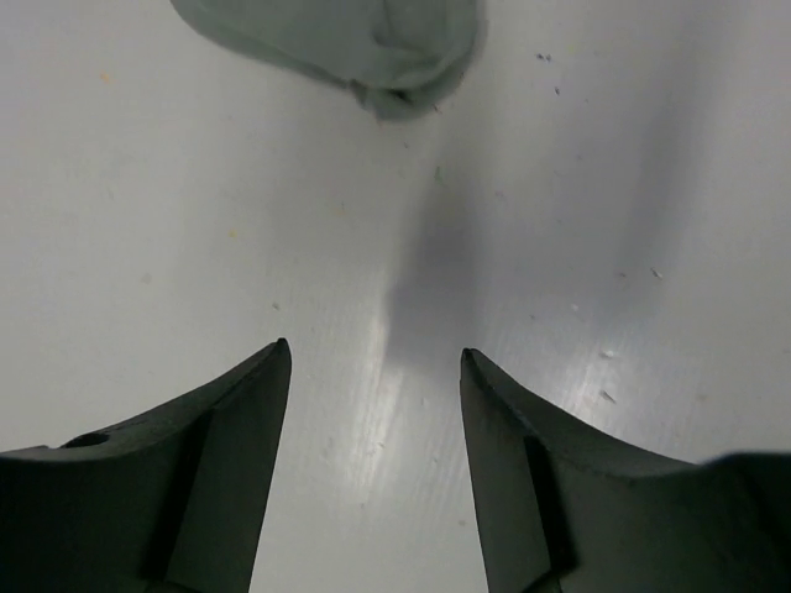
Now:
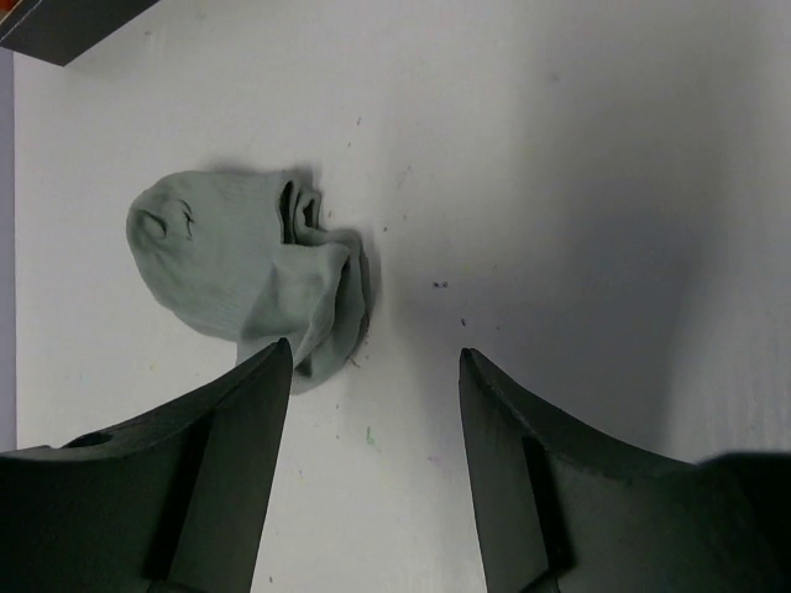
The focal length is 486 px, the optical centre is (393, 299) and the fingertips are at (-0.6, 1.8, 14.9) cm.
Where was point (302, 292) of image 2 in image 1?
[421, 22]
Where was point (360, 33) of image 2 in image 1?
out of view
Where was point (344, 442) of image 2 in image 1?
[405, 178]
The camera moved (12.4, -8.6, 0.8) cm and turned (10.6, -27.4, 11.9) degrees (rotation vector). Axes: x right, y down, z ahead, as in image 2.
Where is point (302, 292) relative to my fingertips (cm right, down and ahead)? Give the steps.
In image 1: (421, 22)
Lens distortion: small
Corrected for the turn = (421, 22) rotated by (-10.6, 27.4, -11.9) degrees = (610, 82)
Shift in x = 610 - 302 = 308 px
Pixels from centre = 610 - 393 = 217 px
Depth = (focal length · move right - pixels from centre · move ahead) / shift = (486 · 12.4 - 217 · 0.8) / 308 = (6026.4 - 173.6) / 308 = 5852.8 / 308 = 19.0 cm
Right of the camera = (x - centre x) · depth / focal length = (302 - 393) · 19.0 / 486 = -3.6 cm
Down from the camera = (y - centre y) · depth / focal length = (292 - 299) · 19.0 / 486 = -0.3 cm
Offset = (right, down, depth) - fingertips = (-3.6, -0.3, 19.0) - (-0.6, 1.8, 14.9) = (-3.0, -2.1, 4.1) cm
If I closed now, would that point be between the fingertips? no
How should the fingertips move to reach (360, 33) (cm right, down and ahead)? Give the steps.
In image 1: out of view, so can't triangulate
Depth by eye ≈ 19.3 cm
Right of the camera = (x - centre x) · depth / focal length = (360 - 393) · 19.3 / 486 = -1.3 cm
Down from the camera = (y - centre y) · depth / focal length = (33 - 299) · 19.3 / 486 = -10.6 cm
Offset = (right, down, depth) - fingertips = (-1.3, -10.6, 19.3) - (-0.6, 1.8, 14.9) = (-0.7, -12.4, 4.4) cm
If I closed now, would that point be between the fingertips? no
